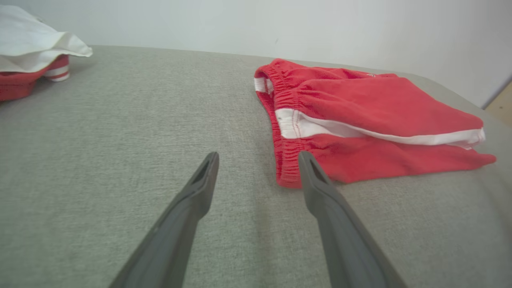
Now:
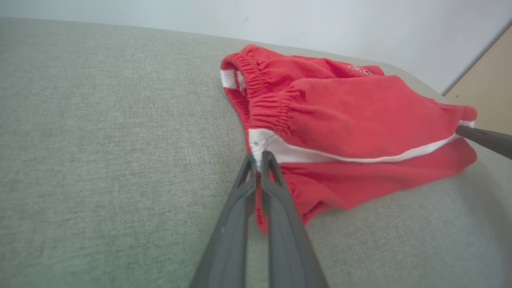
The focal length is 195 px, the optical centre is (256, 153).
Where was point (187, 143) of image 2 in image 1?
[229, 128]
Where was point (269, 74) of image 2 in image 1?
[291, 80]
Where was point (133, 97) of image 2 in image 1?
[192, 97]
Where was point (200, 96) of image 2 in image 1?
[238, 98]
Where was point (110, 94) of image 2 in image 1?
[176, 95]
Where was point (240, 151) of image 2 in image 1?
[266, 135]
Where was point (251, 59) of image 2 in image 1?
[277, 69]
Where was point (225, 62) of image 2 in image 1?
[258, 72]
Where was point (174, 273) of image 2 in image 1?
[219, 206]
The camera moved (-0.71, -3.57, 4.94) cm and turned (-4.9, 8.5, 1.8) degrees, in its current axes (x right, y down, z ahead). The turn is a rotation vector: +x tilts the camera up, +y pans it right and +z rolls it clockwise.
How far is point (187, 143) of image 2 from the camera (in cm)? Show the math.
Same point in image 1: (229, 128)
Lens distortion: small
With the camera's turn undone = (229, 128) rotated by (4.9, -8.5, -1.8) degrees = (197, 111)
Disparity in y = 111 − 143 = -32 px
Pixels from centre = 111 − 153 = -42 px
Depth = (focal length × move down − pixels from centre × move ahead) ÷ disparity = (195 × (-3.57) − (-42) × 4.94) ÷ (-32) = (-696.15 − (-207.48)) ÷ (-32) = -488.67 ÷ (-32) = 15.3 cm
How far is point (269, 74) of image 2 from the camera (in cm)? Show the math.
Same point in image 1: (291, 80)
Lens distortion: small
With the camera's turn undone = (291, 80) rotated by (4.9, -8.5, -1.8) degrees = (260, 61)
Disparity in y = 61 − 74 = -13 px
Pixels from centre = 61 − 153 = -92 px
Depth = (focal length × move down − pixels from centre × move ahead) ÷ disparity = (195 × (-3.57) − (-92) × 4.94) ÷ (-13) = (-696.15 − (-454.48)) ÷ (-13) = -241.67 ÷ (-13) = 18.6 cm
